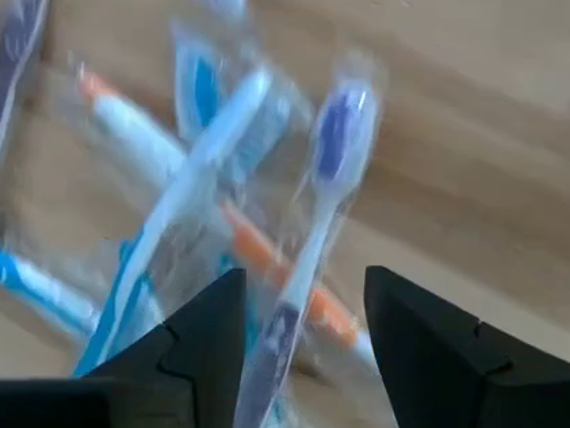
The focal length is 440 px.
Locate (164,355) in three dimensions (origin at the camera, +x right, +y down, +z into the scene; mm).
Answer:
(-17, 20, 62)

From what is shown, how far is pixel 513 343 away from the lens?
6.7 cm

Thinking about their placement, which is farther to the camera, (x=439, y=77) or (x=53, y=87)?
(x=53, y=87)

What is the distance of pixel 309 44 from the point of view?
0.440ft

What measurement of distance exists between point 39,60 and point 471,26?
14.2 cm

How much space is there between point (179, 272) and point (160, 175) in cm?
3.4

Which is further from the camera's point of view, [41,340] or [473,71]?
[41,340]

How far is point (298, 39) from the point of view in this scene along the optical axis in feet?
0.44

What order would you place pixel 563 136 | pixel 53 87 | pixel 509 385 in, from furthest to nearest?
pixel 53 87
pixel 563 136
pixel 509 385

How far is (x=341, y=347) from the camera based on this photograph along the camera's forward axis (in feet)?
0.45

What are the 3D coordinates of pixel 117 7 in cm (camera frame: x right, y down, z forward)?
(-5.6, -6.9, 14.4)

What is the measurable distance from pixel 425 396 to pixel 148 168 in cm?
10.0

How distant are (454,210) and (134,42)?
11.6 centimetres

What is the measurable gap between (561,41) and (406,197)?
60 millimetres

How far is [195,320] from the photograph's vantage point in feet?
0.24

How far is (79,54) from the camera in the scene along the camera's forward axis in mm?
147

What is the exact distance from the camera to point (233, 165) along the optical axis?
0.391 ft

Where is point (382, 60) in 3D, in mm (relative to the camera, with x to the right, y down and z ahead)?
(29, -46, 131)

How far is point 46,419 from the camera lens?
0.03 metres

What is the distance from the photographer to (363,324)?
13.8 centimetres

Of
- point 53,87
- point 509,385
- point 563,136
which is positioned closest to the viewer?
point 509,385

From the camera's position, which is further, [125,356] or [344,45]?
[344,45]
